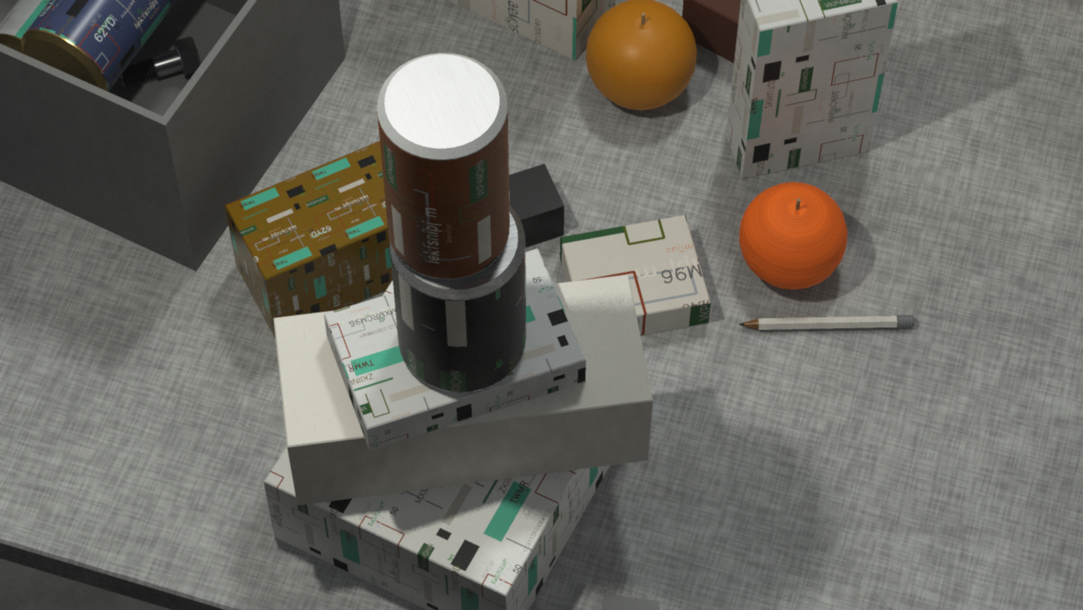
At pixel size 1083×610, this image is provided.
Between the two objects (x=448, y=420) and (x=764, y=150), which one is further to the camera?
(x=764, y=150)

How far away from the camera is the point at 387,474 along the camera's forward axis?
5.075 feet

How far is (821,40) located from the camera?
5.456 feet

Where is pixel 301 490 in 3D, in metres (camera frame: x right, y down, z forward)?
(-0.143, 0.110, 1.548)

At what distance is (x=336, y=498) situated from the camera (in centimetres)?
156.3

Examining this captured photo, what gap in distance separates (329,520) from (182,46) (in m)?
0.406

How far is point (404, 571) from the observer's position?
1580 mm

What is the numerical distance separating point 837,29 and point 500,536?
0.393m

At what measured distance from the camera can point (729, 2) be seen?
1.799 m

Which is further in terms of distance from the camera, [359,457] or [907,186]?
[907,186]

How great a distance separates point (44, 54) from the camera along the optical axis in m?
1.705

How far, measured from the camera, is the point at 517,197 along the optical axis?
172.9cm

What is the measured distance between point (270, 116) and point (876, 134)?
0.418 meters

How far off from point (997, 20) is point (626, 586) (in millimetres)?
519

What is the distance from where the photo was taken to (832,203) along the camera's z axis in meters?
1.704

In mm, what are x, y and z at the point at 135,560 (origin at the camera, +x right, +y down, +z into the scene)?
(-255, 161, 1631)

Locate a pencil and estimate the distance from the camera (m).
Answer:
[831,322], 1.712 m

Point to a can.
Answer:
(445, 164)

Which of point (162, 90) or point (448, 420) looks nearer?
point (448, 420)
